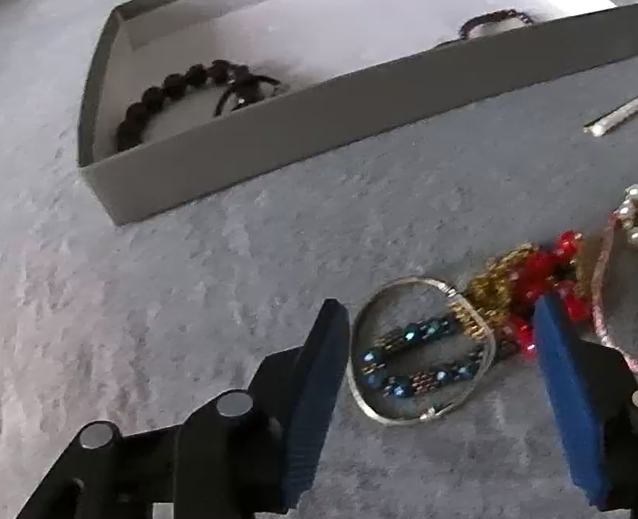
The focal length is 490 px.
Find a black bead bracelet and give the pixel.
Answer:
(177, 88)

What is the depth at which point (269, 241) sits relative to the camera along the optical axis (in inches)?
7.37

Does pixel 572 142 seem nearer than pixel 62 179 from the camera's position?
Yes

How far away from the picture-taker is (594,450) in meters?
0.062

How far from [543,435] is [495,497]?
0.075 feet

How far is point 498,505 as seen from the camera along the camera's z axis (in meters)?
0.114

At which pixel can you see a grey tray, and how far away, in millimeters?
(364, 127), 206 millimeters

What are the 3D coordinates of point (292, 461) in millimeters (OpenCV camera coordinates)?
(-6, 35, 80)

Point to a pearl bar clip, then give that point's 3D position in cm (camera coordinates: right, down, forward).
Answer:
(627, 112), at (14.3, -6.7, 18.8)

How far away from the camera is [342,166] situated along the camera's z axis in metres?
0.204

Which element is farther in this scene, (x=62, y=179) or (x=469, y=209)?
(x=62, y=179)

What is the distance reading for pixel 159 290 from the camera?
7.25 inches

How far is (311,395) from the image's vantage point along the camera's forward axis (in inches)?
3.71

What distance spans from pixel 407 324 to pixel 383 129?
0.097m

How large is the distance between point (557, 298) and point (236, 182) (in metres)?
0.146

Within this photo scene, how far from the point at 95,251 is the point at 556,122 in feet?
0.710

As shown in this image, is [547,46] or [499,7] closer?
[547,46]

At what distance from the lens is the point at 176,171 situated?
0.194 metres

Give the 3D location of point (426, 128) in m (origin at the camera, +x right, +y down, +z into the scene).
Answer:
(0.047, -0.058, 0.209)

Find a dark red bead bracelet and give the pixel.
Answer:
(495, 24)

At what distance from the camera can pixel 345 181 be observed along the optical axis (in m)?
0.198
